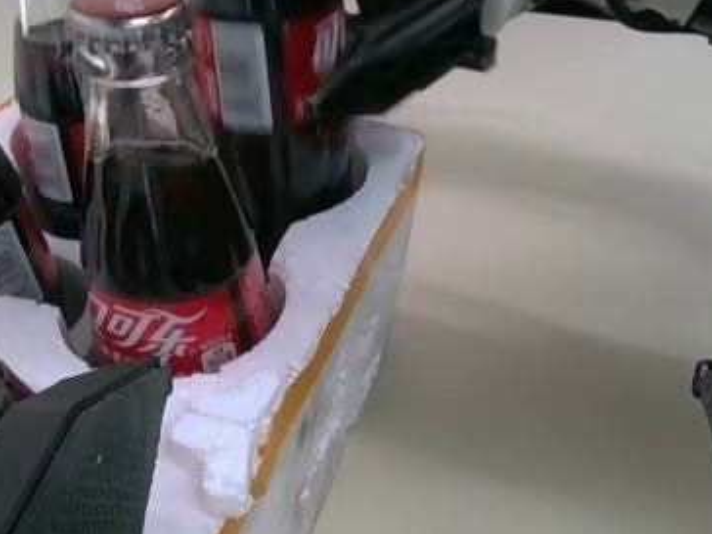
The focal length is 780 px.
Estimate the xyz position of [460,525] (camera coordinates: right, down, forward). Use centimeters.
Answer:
(3.9, 9.6, 27.9)

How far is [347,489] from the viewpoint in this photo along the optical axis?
0.291 meters

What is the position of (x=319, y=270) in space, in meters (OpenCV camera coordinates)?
(-0.012, 0.001, 0.248)

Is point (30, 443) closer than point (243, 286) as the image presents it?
Yes

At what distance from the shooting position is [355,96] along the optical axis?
25.9cm

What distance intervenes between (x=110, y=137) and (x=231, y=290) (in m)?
0.051

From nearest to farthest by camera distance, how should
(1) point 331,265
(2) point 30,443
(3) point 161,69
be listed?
1. (2) point 30,443
2. (3) point 161,69
3. (1) point 331,265

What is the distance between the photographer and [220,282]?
20.8 centimetres

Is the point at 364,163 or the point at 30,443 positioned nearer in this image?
the point at 30,443

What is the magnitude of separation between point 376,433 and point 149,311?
137mm

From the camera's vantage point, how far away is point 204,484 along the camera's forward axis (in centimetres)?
17.5

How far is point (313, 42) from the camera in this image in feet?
0.806

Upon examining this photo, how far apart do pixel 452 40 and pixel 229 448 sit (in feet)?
0.538

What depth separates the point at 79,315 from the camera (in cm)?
26.8

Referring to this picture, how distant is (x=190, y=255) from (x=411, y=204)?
0.127m

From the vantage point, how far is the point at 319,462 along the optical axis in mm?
261

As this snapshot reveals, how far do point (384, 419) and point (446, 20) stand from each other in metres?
0.157

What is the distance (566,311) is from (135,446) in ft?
1.018

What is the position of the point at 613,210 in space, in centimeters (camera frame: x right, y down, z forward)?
(14.7, -3.2, 44.3)

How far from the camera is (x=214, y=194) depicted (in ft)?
0.665

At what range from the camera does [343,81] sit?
255 millimetres

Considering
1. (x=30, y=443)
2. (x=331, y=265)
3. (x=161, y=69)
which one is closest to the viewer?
(x=30, y=443)

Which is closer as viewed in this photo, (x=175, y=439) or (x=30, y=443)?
(x=30, y=443)
